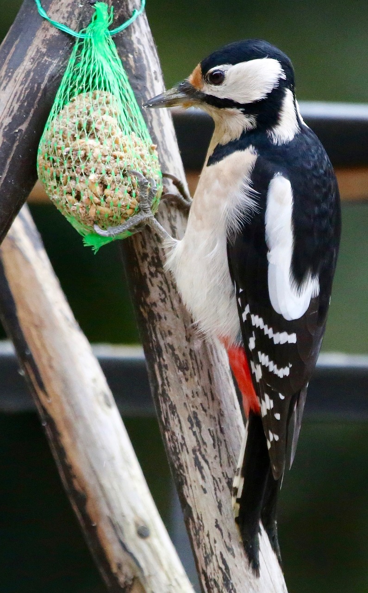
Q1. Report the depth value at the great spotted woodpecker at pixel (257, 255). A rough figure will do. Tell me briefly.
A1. 42 centimetres or so.

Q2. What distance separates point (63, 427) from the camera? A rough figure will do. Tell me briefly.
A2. The depth is 46 centimetres.

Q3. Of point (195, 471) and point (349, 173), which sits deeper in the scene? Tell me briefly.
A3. Point (349, 173), by depth.

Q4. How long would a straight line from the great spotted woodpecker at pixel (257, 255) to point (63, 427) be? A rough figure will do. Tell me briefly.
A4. It comes to 12 centimetres.

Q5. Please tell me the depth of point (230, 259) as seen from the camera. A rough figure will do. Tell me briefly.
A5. I'd estimate 42 centimetres.

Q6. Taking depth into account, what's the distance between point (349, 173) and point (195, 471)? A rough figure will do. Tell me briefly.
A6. Approximately 17 centimetres.

